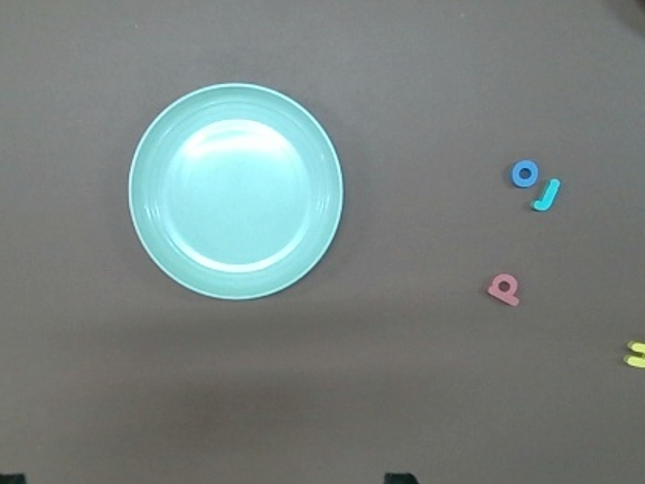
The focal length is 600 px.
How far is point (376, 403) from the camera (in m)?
0.600
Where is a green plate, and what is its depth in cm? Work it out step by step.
Location: (235, 189)
Edge pixels: (235, 84), (235, 299)
Size in pixels = 299 − 84 = 215 px
True size ≈ 19.7 cm
Distance = focal length × true size ÷ size in pixels = 600 × 19.7 ÷ 215 = 55.0 cm
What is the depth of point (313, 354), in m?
0.596
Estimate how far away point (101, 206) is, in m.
0.584
